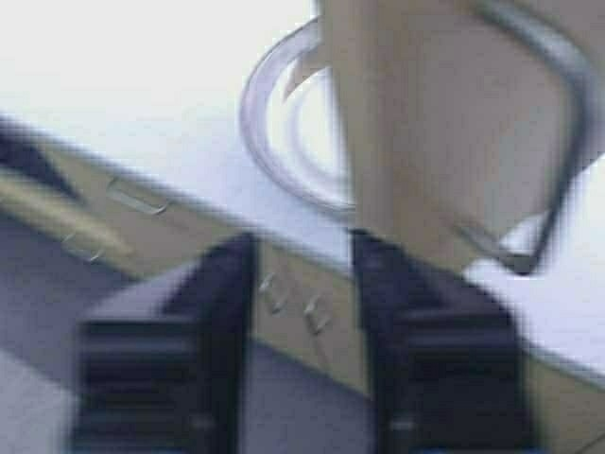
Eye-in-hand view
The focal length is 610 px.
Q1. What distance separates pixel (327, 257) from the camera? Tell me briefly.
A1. About 61.9 cm from the camera.

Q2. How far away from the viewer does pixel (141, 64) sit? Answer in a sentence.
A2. Its depth is about 78.5 cm.

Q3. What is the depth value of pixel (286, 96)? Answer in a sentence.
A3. Pixel (286, 96) sits about 73.2 cm away.

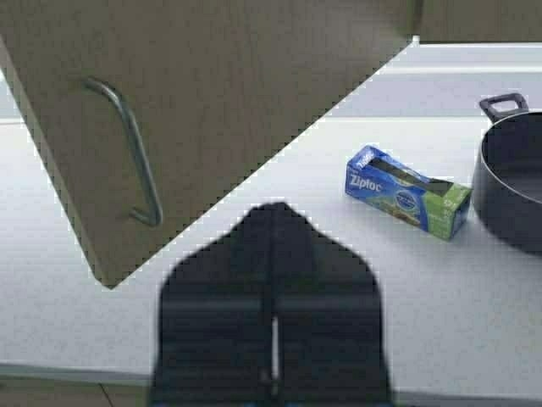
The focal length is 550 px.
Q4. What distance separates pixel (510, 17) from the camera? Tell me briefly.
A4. About 57.5 cm from the camera.

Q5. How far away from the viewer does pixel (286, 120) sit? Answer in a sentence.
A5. Its depth is about 46.6 cm.

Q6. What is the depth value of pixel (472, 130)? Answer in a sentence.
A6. Pixel (472, 130) sits about 98.8 cm away.

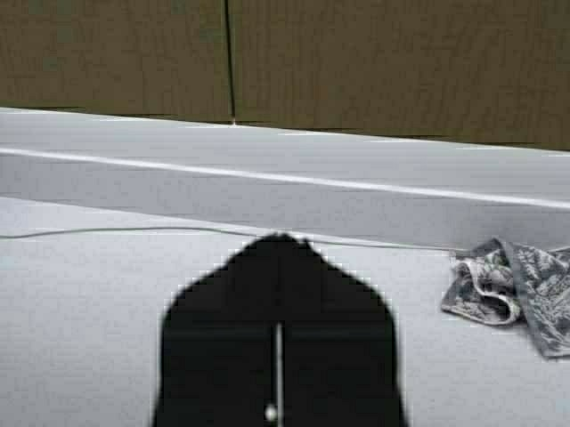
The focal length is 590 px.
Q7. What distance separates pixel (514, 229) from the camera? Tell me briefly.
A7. About 87.1 cm from the camera.

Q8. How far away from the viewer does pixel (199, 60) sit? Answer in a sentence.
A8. Its depth is about 52.0 cm.

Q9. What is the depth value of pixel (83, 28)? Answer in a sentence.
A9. Pixel (83, 28) sits about 53.2 cm away.

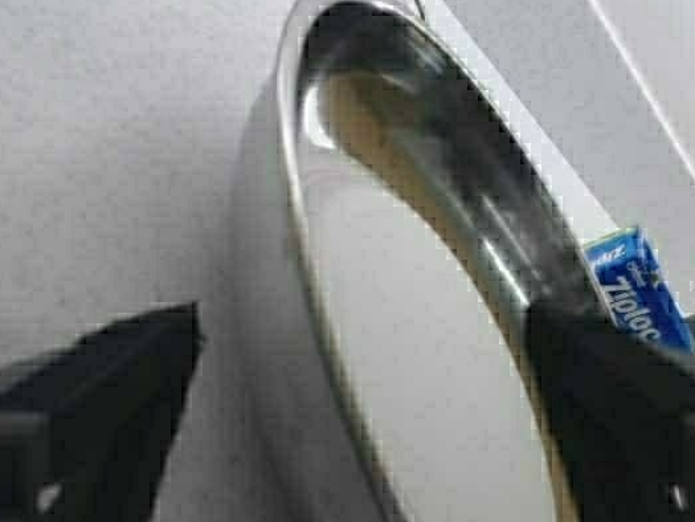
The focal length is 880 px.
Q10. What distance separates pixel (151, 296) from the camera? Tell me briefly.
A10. About 23.3 cm from the camera.

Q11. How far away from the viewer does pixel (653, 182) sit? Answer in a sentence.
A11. Its depth is about 89.7 cm.

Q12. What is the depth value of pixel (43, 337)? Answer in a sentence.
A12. Pixel (43, 337) sits about 19.8 cm away.

